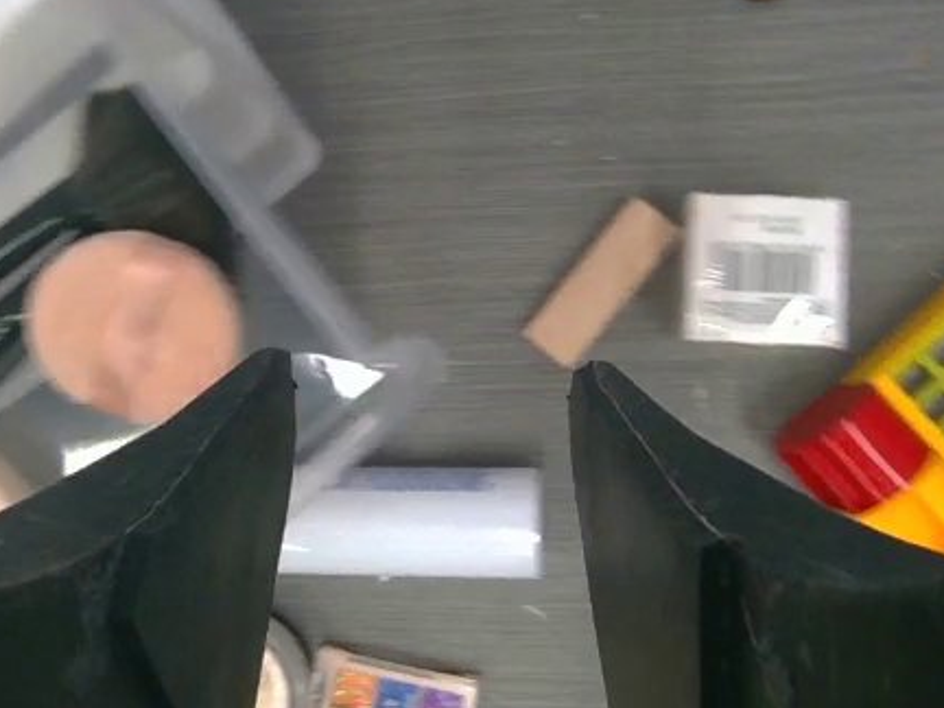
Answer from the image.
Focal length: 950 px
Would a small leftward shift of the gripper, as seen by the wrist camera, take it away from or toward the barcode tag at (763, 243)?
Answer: away from
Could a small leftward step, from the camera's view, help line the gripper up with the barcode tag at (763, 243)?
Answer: no
